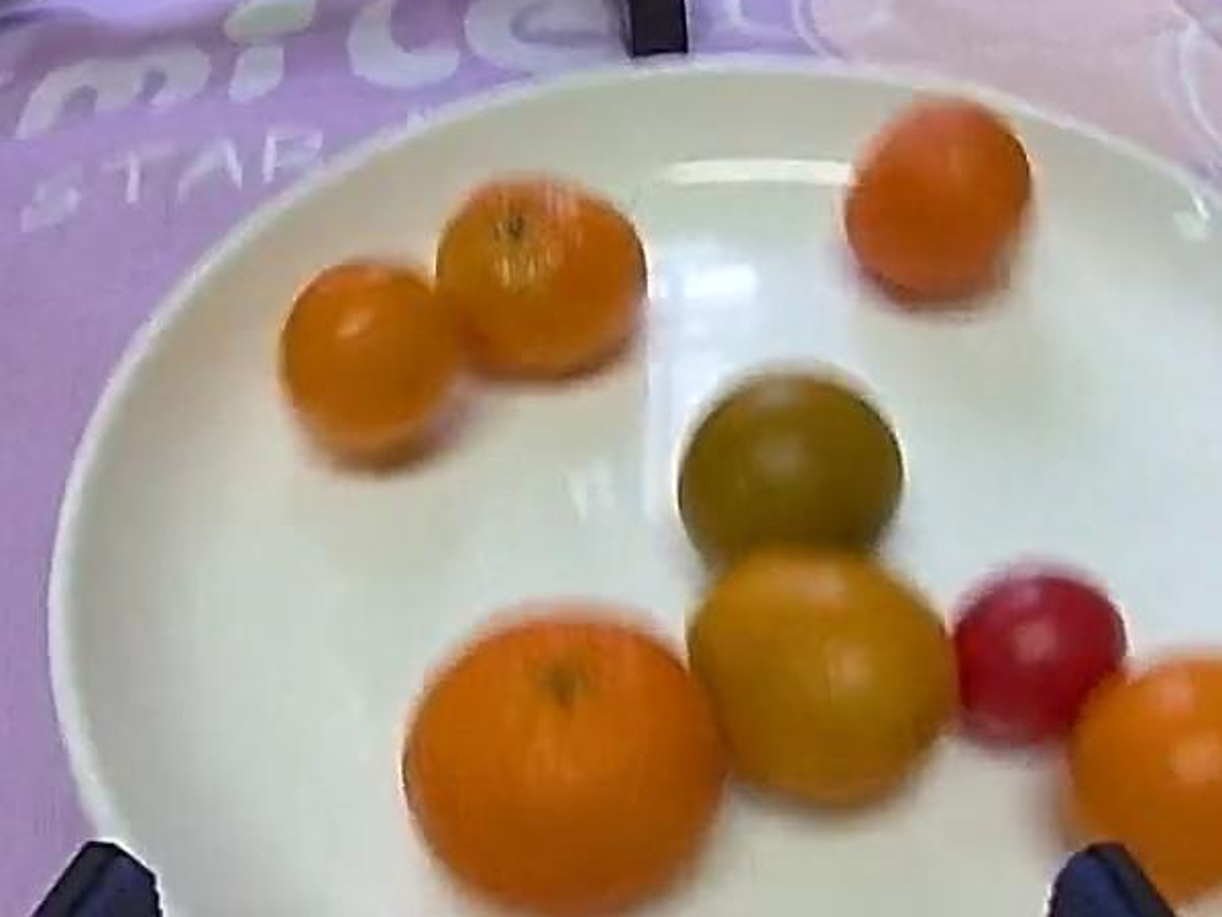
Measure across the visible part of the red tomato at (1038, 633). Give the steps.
Actual size ≈ 2.8 cm
Edge pixels: (1038, 569), (1038, 748)
Size in the image = 748 - 569 = 179 px
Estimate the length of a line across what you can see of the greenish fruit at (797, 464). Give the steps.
Actual size ≈ 3.8 cm
Edge pixels: (678, 478), (901, 452)
Size in the image = √((901 - 678)² + (478 - 452)²) = 225 px
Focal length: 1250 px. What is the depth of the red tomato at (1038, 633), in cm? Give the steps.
Distance from the camera = focal length · actual size / size in the image = 1250 · 2.8 / 179 = 19.6 cm
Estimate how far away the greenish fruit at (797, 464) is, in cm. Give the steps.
Distance from the camera = focal length · actual size / size in the image = 1250 · 3.8 / 225 = 21.1 cm
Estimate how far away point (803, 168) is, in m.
0.285
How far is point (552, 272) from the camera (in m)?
0.241
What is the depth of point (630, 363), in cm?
26.0
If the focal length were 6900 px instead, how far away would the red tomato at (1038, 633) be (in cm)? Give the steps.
Distance from the camera = focal length · actual size / size in the image = 6900 · 2.8 / 179 = 107.9 cm
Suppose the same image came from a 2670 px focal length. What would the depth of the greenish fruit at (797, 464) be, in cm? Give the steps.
Distance from the camera = focal length · actual size / size in the image = 2670 · 3.8 / 225 = 45.1 cm
